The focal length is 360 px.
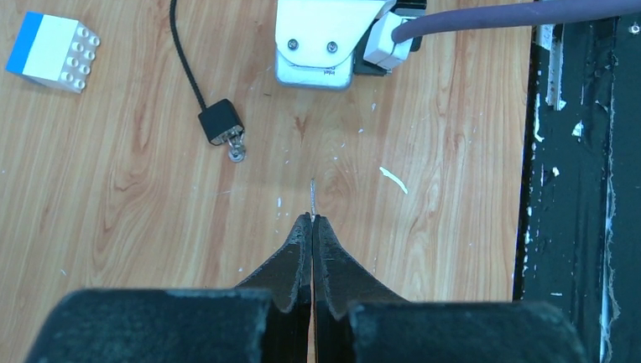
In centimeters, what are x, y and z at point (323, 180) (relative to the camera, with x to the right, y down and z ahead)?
(0.3, -0.1, 33.5)

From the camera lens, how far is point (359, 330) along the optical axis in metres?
0.04

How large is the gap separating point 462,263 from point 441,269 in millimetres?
19

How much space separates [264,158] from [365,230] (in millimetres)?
115

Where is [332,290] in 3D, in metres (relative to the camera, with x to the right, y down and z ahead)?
(0.003, 0.023, 0.076)

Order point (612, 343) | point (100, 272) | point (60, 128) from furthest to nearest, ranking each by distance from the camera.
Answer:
point (60, 128), point (100, 272), point (612, 343)

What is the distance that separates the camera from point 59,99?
14.60 inches

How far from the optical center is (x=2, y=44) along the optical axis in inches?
15.23

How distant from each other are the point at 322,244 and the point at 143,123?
316mm

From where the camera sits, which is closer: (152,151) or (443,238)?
(443,238)

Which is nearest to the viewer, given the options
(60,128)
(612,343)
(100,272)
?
(612,343)

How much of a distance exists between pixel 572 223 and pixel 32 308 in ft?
1.64

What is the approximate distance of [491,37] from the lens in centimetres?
34.2

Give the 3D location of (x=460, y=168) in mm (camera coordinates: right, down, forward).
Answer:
(125, -12, 326)

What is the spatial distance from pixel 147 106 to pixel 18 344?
25.7cm

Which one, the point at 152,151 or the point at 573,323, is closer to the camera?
the point at 573,323

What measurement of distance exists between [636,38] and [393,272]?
0.30 meters

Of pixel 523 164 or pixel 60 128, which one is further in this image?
pixel 60 128

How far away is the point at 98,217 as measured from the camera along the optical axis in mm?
348

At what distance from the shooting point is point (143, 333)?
3.2 centimetres

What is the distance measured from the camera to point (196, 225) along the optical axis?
339 mm

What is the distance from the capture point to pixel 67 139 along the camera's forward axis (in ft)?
1.19

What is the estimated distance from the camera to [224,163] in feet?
1.13
